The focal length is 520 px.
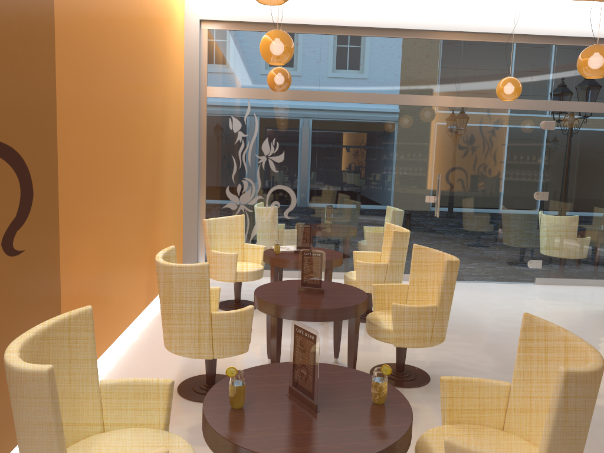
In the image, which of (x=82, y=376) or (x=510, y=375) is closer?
(x=82, y=376)

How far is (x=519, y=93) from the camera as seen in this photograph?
20.6 ft

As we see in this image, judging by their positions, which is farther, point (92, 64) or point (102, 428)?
point (92, 64)

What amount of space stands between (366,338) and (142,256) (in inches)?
93.1

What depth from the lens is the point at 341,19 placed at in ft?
23.1

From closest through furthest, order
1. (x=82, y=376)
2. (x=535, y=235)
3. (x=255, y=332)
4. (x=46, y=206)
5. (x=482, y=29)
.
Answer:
1. (x=82, y=376)
2. (x=46, y=206)
3. (x=255, y=332)
4. (x=482, y=29)
5. (x=535, y=235)

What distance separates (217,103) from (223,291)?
2592 mm

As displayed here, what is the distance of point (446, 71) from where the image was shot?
725 centimetres

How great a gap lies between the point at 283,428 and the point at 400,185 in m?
5.81

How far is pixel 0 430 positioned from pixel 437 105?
6.38 metres

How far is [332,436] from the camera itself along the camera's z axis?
1935 millimetres

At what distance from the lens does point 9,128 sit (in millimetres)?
2647

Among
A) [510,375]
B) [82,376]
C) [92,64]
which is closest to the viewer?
[82,376]

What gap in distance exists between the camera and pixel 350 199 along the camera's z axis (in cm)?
743

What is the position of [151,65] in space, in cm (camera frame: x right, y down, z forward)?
(-154, -166, 538)

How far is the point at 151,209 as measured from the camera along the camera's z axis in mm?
5566

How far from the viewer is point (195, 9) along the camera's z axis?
22.8 feet

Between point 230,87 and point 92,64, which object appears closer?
point 92,64

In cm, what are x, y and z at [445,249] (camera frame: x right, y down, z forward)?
(208, 33, 757)

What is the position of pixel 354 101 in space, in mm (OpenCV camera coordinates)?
(732, -1730, 7253)

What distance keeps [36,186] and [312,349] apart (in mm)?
1898

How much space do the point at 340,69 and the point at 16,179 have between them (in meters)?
5.26

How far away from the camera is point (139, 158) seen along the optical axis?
5032 mm
